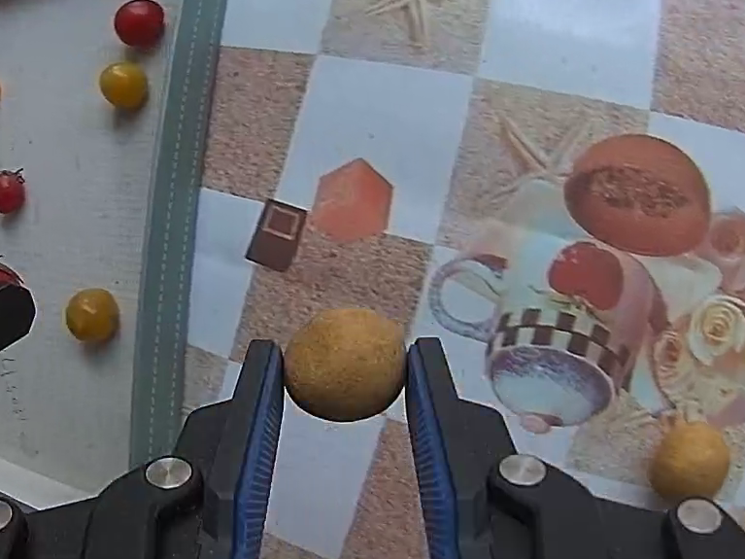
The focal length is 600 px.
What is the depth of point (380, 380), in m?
0.115
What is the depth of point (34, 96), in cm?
29.1
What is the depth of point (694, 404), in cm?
16.8
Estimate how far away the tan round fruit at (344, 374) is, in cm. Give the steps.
Physical span ≈ 2.4 cm
Edges: (344, 308), (344, 423)
Apparent span = 423 − 308 = 115 px
Depth = focal length × physical span / apparent span = 600 × 2.4 / 115 = 12.5 cm
